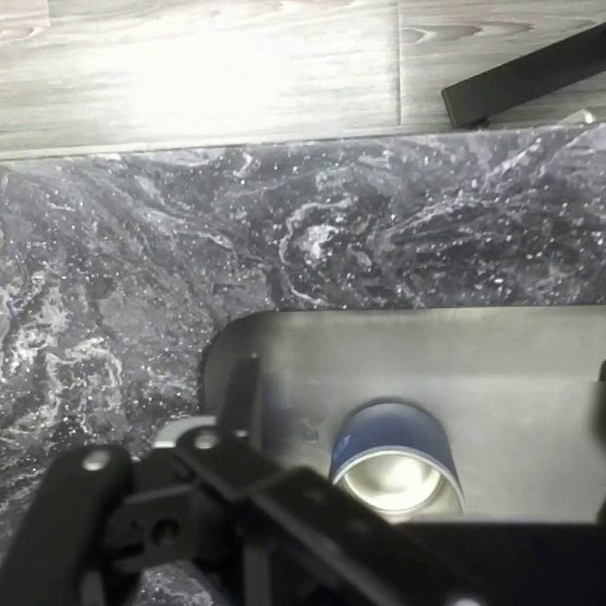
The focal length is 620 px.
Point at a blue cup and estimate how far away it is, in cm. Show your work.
Pixel: (392, 421)
Edges: (330, 468), (451, 454)
Size in pixels = √((451 - 330)² + (468 - 454)²) = 122 px
True size ≈ 8.4 cm
Depth = focal length × true size / size in pixels = 620 × 8.4 / 122 = 42.7 cm
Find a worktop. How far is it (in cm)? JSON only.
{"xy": [434, 224], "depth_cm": 31.1}
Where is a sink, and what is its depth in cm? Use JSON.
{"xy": [512, 348], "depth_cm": 45.0}
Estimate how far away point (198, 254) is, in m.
0.330
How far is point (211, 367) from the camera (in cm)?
35.9
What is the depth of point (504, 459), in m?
0.462
